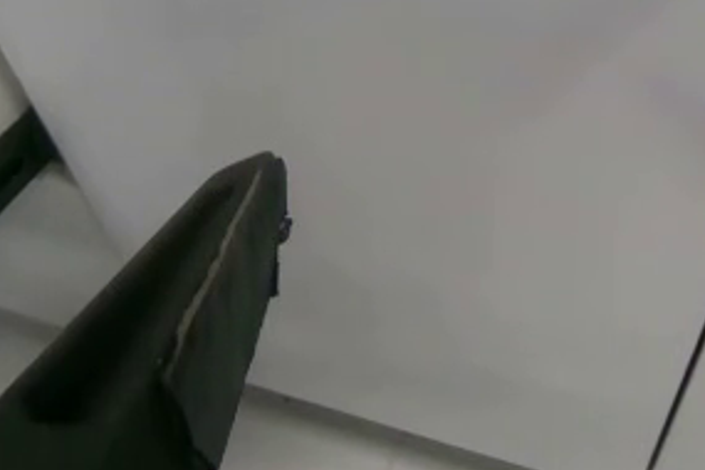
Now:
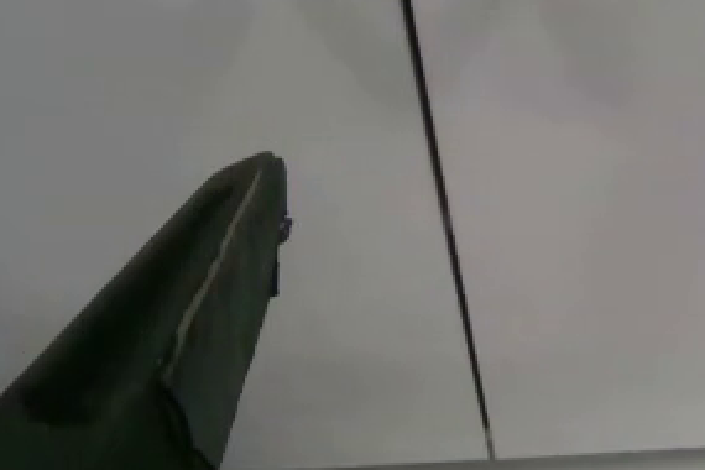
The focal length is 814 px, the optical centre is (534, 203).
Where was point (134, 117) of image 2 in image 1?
[526, 58]
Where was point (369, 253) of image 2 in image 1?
[653, 250]
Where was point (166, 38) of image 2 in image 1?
out of view
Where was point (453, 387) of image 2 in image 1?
[648, 411]
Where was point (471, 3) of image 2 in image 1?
out of view
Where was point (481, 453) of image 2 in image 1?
out of view
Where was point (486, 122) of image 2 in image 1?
out of view
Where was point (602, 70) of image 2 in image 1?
out of view
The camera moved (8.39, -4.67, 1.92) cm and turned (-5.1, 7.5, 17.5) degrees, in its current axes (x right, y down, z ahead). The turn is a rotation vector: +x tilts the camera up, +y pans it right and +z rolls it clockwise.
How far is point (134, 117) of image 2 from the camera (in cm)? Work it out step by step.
Same point in image 1: (526, 58)
Lens distortion: small
Without the rotation = (526, 58) rotated by (5.1, -7.5, -17.5) degrees = (363, 6)
Disparity in x = 363 - 134 = 229 px
Pixels from centre = 363 - 534 = -171 px
Depth = (focal length * move right - pixels from centre * move ahead) / disparity = (814 * 8.39 - (-171) * 1.92) / 229 = (6829.46 - (-328.32)) / 229 = 7157.78 / 229 = 31.3 cm
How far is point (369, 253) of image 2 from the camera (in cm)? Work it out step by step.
Same point in image 1: (653, 250)
Lens distortion: small
Without the rotation = (653, 250) rotated by (5.1, -7.5, -17.5) degrees = (545, 157)
Disparity in x = 545 - 369 = 176 px
Pixels from centre = 545 - 534 = 11 px
Depth = (focal length * move right - pixels from centre * move ahead) / disparity = (814 * 8.39 - 11 * 1.92) / 176 = (6829.46 - 21.12) / 176 = 6808.34 / 176 = 38.7 cm
